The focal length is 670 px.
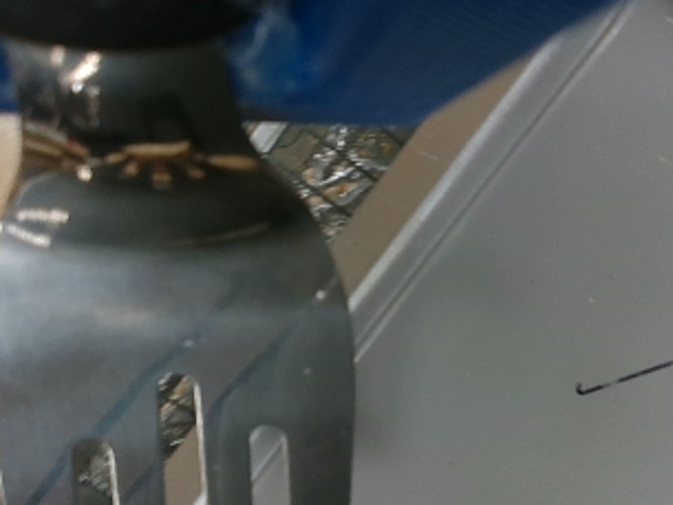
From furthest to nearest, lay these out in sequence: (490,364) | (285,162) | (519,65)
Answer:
(285,162) > (490,364) > (519,65)

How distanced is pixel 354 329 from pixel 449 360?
2.7 centimetres

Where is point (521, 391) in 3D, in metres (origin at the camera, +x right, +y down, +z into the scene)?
(0.050, 0.038, 0.183)

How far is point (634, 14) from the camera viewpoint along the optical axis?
0.16 meters

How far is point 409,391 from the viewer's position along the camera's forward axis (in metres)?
0.18

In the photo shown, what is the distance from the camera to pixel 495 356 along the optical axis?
17.9 centimetres

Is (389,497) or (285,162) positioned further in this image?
(285,162)

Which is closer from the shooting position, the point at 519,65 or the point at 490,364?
the point at 519,65

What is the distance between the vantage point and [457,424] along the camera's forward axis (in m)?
0.18

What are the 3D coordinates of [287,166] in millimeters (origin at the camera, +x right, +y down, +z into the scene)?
(-24, -42, 333)

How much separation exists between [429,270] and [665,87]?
71 millimetres

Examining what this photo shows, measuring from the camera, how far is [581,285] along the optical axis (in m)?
0.18

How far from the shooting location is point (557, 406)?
18.6 centimetres

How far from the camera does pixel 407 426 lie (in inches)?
7.12

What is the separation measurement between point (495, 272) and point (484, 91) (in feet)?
0.15

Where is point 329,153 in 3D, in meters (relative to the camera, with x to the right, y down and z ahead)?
(-0.003, -0.049, 0.334)

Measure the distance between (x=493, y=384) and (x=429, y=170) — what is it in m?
0.06

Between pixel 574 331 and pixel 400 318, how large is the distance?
48 mm

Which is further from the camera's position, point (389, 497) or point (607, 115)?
point (389, 497)

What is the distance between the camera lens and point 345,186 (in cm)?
34.1

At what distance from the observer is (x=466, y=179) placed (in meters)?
0.16

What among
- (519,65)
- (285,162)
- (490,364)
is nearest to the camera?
(519,65)

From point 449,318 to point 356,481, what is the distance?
0.05 meters
